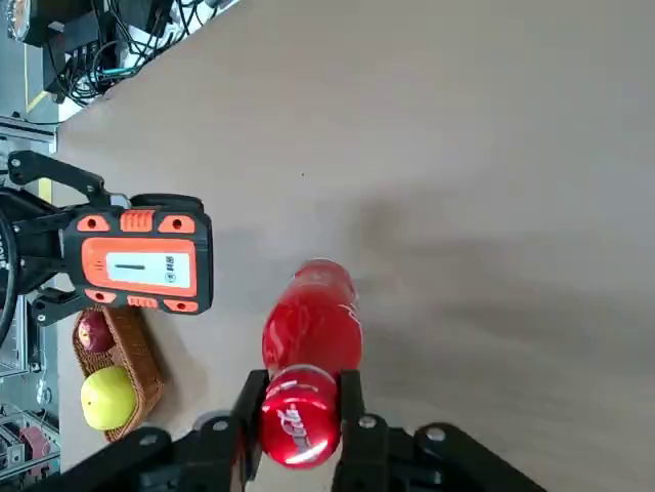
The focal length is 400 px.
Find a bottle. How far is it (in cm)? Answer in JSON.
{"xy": [312, 328], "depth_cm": 17.4}
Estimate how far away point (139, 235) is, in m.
0.232
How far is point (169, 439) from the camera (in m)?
0.108
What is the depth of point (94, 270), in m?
0.247
